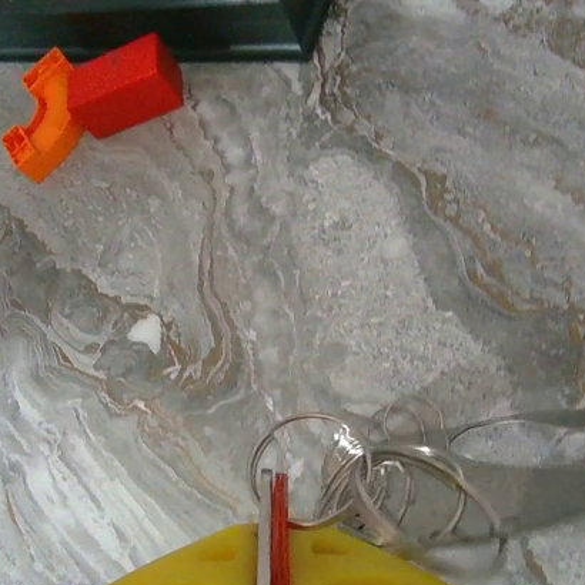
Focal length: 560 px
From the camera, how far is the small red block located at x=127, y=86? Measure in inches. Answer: roughly 11.8 inches
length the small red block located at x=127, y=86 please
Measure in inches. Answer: roughly 2.6 inches
